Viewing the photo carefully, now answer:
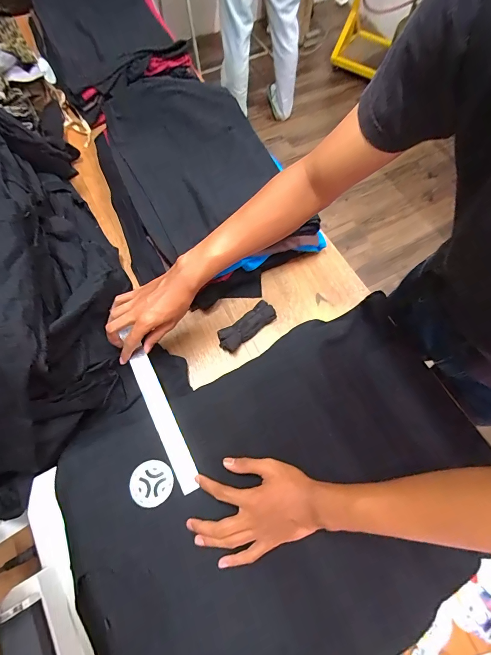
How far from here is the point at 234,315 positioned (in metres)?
0.676

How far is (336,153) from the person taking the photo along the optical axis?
0.400 m

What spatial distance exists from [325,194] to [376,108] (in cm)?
12.3

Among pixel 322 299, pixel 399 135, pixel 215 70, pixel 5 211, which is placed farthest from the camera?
pixel 215 70

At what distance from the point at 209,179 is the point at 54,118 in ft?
1.410

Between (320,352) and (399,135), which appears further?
(320,352)

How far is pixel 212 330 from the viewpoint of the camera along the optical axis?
0.662 m

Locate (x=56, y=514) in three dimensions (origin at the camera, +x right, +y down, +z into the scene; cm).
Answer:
(-26.7, 26.5, 45.2)

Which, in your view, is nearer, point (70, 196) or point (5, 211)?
point (5, 211)

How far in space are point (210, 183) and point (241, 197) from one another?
0.285 ft

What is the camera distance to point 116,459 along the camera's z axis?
18.56 inches

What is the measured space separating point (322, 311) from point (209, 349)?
0.254 m

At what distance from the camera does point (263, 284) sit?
70.2cm

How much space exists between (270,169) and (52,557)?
84.4 cm

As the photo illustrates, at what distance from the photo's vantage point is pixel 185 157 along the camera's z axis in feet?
2.510

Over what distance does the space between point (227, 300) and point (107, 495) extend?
408 millimetres

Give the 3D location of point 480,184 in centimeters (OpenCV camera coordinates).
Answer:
(21.4, -13.0, 29.2)

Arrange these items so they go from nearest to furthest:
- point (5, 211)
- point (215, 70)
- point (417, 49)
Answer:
point (417, 49)
point (5, 211)
point (215, 70)

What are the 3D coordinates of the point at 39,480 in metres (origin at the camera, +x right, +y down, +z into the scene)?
(-0.309, 0.228, 0.479)

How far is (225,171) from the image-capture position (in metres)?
0.778

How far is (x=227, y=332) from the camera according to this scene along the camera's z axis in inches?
24.68

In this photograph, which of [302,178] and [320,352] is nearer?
[302,178]

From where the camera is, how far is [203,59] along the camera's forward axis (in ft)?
7.329
